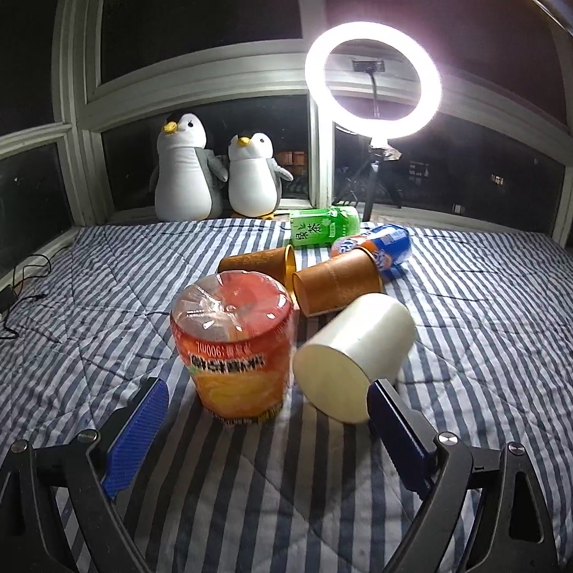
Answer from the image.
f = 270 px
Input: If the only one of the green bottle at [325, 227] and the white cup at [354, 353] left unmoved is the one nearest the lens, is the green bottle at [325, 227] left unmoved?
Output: no
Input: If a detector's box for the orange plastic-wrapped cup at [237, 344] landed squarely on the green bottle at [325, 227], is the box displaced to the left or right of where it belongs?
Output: right
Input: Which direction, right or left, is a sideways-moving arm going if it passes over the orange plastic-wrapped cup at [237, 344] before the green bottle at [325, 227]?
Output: right
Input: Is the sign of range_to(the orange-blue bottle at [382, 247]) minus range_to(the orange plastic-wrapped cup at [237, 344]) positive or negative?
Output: positive
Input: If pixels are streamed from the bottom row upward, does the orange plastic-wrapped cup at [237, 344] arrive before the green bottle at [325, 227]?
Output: yes
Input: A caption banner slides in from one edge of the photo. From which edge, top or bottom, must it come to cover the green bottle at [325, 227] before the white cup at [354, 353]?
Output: top
